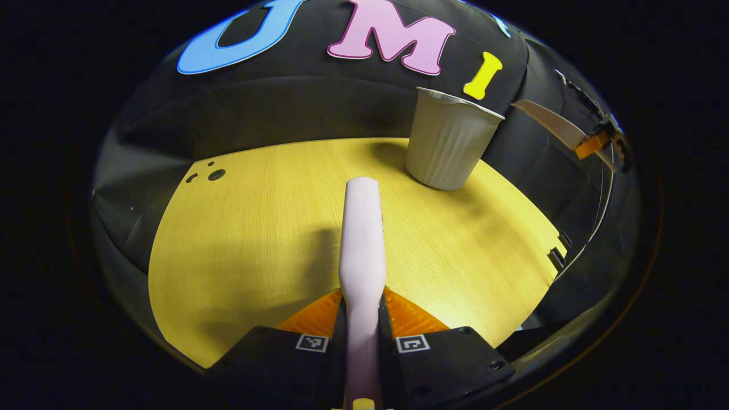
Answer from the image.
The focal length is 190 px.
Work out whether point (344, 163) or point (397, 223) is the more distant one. point (344, 163)
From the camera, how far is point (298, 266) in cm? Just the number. 18.7
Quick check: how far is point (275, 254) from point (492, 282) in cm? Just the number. 28.9
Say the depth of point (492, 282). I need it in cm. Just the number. 18.8
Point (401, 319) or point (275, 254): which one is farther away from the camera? point (275, 254)
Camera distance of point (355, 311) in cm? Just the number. 9.4
